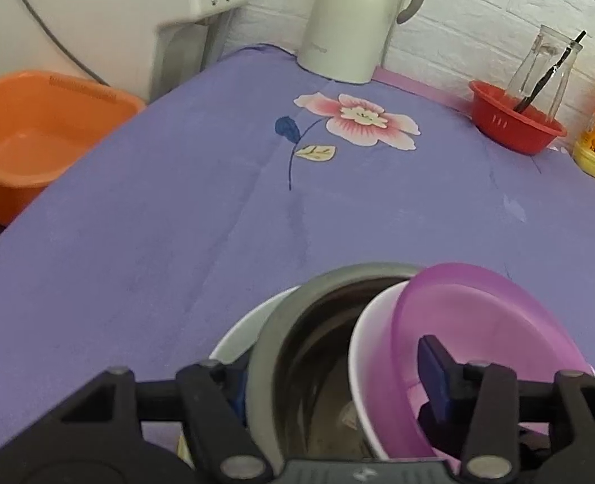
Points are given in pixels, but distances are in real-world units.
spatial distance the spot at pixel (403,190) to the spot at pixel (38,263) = 0.313 m.
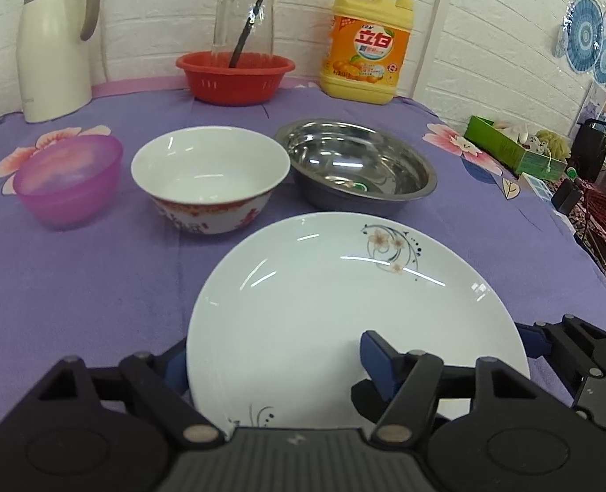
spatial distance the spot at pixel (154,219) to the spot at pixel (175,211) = 0.059 m.
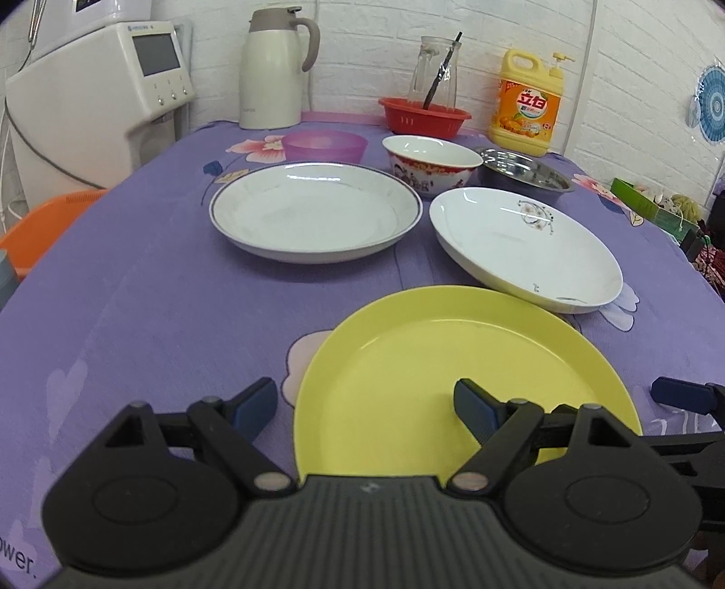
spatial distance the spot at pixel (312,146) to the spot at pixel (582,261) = 0.339 m.
